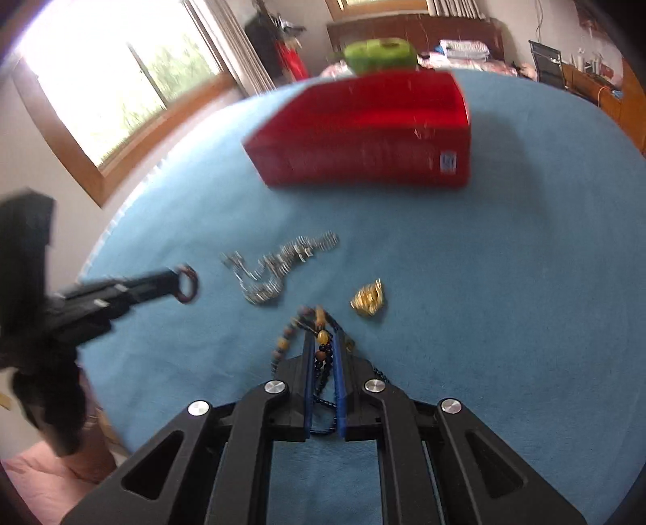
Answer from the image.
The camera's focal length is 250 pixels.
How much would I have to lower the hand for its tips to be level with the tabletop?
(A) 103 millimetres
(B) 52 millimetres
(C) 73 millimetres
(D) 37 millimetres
(D)
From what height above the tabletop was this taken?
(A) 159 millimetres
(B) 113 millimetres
(A)
